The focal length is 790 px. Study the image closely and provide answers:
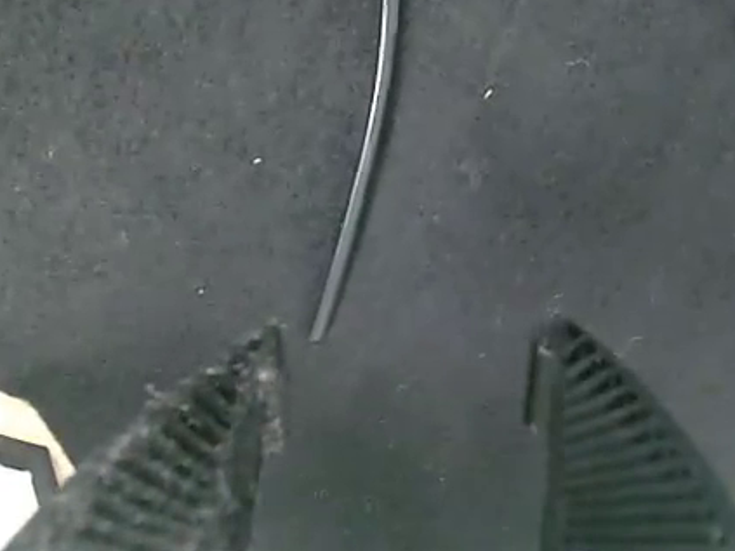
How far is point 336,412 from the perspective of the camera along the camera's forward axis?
0.213 m

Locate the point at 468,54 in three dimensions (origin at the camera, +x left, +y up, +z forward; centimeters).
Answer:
(-2.3, 5.1, 18.2)

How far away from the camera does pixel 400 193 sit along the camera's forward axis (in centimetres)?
19.2

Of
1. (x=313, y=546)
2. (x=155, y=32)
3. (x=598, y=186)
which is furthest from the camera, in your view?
(x=313, y=546)

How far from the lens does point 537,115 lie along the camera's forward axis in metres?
0.190

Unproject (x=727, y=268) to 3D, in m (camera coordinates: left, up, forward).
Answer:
(-0.096, 0.002, 0.213)

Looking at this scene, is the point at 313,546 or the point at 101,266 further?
the point at 313,546

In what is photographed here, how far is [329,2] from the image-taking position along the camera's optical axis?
6.84 inches

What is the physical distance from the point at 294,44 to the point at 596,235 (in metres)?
0.091

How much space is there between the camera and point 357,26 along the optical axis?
0.176 meters

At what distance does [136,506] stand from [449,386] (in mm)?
131

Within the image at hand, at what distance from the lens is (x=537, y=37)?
18.3 centimetres

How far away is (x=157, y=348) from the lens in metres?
0.199

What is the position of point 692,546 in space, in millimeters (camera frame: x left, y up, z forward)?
(-35, -29, 87)

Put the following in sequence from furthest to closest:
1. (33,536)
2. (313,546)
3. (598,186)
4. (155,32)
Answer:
(313,546)
(598,186)
(155,32)
(33,536)

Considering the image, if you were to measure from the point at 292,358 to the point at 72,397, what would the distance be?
5.6 centimetres

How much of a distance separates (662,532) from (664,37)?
135mm

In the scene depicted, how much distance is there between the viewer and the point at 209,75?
176 millimetres

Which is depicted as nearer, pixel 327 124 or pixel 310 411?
pixel 327 124

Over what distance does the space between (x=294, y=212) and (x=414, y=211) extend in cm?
3.0

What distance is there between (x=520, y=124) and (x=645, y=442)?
10.6 centimetres

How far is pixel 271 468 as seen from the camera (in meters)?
0.217

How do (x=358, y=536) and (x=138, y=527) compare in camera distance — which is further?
(x=358, y=536)
